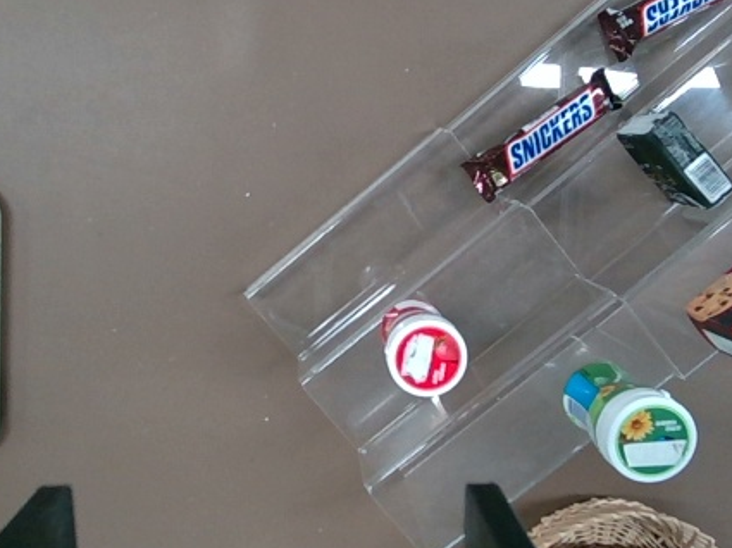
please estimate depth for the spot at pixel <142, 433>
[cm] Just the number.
62.6

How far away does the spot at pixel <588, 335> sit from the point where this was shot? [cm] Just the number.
48.5

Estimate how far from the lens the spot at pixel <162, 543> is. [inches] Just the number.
25.4

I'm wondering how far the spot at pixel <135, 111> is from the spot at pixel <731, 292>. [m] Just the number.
0.481

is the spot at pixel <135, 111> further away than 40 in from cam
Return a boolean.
False

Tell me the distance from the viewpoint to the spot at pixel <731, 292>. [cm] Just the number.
47.6

